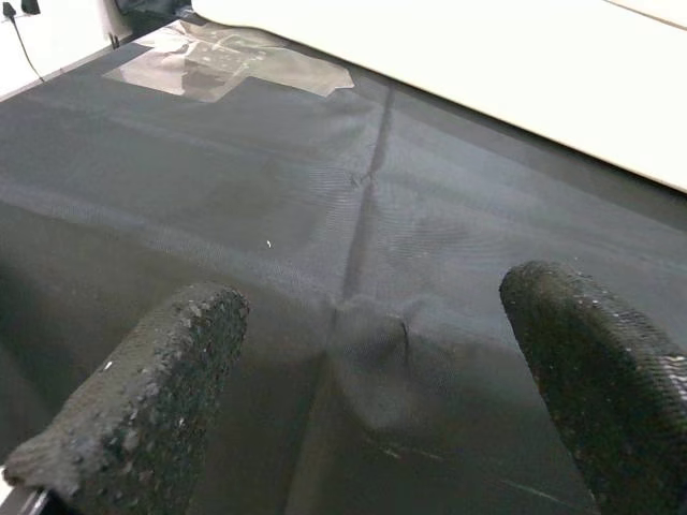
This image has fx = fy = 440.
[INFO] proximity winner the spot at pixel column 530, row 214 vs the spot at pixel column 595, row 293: the spot at pixel column 595, row 293
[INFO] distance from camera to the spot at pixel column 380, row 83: 277 mm
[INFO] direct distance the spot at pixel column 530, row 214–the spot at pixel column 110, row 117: 208 mm
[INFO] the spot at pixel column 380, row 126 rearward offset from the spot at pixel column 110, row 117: 37 mm
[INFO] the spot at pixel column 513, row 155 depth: 246 mm
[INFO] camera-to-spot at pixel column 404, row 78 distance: 271 mm
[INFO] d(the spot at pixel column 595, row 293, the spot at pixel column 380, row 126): 188 mm
